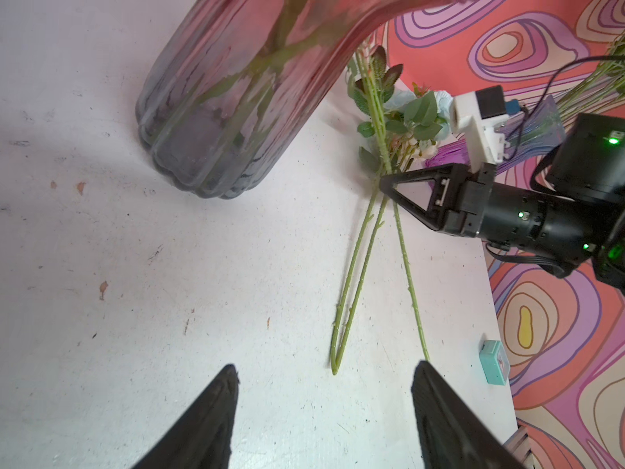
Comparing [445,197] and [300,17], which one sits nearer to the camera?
[300,17]

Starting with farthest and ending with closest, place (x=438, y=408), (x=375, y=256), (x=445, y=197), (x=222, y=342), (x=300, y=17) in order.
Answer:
(x=375, y=256) > (x=445, y=197) > (x=222, y=342) > (x=300, y=17) > (x=438, y=408)

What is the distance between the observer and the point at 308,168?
1.048 ft

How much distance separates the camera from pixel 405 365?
0.357m

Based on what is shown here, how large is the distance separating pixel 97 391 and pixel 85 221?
97 mm

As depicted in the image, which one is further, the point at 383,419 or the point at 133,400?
the point at 383,419

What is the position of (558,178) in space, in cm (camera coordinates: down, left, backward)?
(-4.8, -22.4, -22.7)

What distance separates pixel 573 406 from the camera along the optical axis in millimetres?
552

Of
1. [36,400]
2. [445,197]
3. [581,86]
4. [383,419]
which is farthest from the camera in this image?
[581,86]

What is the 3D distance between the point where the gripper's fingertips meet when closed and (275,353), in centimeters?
15.7

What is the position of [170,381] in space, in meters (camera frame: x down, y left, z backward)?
(0.094, 0.096, -0.185)

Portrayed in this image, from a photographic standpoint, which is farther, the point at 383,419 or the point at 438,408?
the point at 383,419

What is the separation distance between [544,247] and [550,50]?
59.0cm

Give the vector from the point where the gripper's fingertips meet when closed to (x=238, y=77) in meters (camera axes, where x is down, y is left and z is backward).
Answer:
(-0.125, 0.041, -0.040)

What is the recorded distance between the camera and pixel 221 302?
0.218 m

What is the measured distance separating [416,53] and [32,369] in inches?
28.12

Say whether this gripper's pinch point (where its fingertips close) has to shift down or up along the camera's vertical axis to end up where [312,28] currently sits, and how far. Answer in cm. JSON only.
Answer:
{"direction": "up", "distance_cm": 13.1}

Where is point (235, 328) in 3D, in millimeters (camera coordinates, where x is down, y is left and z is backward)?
(73, 63, -221)

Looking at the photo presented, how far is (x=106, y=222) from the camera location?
0.181m

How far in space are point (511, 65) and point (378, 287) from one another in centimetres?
62.2

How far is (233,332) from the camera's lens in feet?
0.718

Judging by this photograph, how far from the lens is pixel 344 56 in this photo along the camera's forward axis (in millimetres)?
126

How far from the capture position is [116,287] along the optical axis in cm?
17.7

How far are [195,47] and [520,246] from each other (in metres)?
0.310

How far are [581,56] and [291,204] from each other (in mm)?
774

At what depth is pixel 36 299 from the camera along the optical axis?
154 mm

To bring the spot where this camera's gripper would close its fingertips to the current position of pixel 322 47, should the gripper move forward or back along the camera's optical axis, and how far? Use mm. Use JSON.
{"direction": "forward", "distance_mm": 22}
